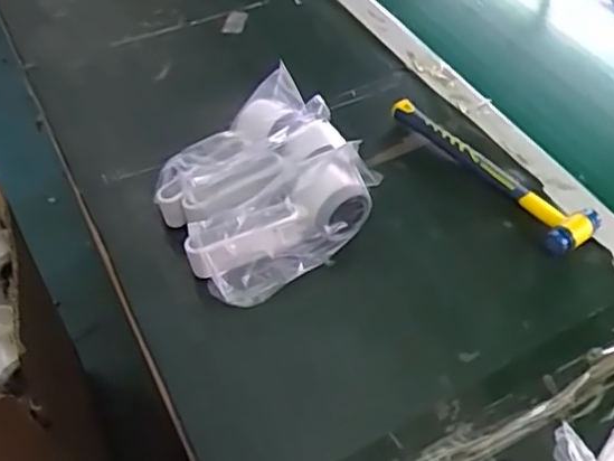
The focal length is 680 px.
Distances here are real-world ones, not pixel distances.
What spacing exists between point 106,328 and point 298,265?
0.998m

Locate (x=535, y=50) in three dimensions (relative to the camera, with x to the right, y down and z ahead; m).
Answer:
(0.380, -0.299, 1.119)

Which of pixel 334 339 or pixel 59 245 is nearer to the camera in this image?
pixel 334 339

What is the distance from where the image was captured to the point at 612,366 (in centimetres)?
53.2

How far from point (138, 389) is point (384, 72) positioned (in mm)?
941

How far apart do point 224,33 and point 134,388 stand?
2.803 ft

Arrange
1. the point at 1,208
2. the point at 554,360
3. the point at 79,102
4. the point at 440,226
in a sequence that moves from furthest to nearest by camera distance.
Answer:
the point at 1,208, the point at 79,102, the point at 440,226, the point at 554,360

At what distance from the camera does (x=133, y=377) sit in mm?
1456

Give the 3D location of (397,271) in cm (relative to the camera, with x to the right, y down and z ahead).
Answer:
(8.2, 3.7, 61.5)

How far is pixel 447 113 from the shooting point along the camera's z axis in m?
0.747

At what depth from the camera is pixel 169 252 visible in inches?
24.99

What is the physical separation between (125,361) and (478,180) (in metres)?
1.030

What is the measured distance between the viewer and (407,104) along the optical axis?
732mm

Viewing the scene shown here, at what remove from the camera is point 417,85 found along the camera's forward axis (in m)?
0.785

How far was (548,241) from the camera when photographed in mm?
609

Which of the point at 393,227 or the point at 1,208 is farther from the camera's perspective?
the point at 1,208

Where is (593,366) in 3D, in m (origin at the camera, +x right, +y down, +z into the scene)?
(0.229, 0.109, 0.537)

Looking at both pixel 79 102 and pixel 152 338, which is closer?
pixel 152 338

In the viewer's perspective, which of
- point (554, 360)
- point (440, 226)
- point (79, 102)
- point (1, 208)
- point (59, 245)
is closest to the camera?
point (554, 360)

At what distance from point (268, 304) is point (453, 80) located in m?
0.372

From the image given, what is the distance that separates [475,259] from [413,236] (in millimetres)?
61

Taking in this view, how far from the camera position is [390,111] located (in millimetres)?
743

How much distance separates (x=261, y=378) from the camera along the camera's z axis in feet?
1.801
